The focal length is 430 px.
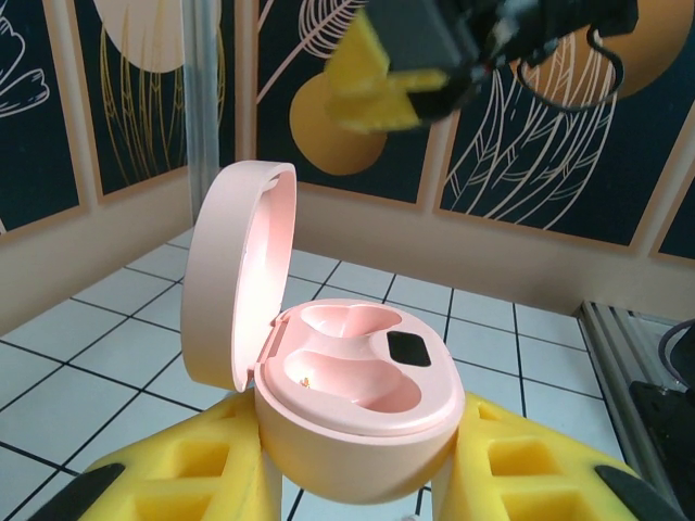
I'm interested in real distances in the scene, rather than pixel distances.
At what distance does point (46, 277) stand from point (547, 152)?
0.743 metres

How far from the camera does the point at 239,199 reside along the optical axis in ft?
0.281

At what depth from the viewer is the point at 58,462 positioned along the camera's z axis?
0.370m

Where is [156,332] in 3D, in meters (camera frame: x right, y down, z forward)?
(-0.237, 0.088, 0.538)

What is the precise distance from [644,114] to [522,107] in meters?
0.165

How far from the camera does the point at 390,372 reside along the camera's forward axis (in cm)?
8.4

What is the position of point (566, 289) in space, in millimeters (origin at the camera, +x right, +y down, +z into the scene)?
(385, 46, 744)

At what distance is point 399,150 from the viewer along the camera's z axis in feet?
2.391

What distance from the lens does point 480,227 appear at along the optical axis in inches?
29.24

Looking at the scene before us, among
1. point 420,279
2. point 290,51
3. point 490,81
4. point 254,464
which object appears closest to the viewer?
point 254,464

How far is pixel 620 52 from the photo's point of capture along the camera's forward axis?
0.588 meters

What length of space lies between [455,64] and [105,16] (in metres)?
0.552

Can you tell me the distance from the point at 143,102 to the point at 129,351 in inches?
15.30

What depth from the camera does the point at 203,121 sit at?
778 millimetres

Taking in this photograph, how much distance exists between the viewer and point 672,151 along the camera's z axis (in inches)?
24.38

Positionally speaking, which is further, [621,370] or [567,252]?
[567,252]

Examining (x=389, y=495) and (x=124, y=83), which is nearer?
(x=389, y=495)

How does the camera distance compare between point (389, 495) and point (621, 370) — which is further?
point (621, 370)

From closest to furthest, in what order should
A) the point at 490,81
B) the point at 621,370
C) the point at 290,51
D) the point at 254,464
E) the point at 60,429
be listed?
the point at 254,464, the point at 60,429, the point at 621,370, the point at 490,81, the point at 290,51

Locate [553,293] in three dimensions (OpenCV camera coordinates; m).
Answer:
(0.366, 0.054, 0.753)

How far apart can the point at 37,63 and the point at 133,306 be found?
1.013ft

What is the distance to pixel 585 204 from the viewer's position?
2.239 feet

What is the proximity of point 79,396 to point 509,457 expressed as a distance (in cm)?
48.1
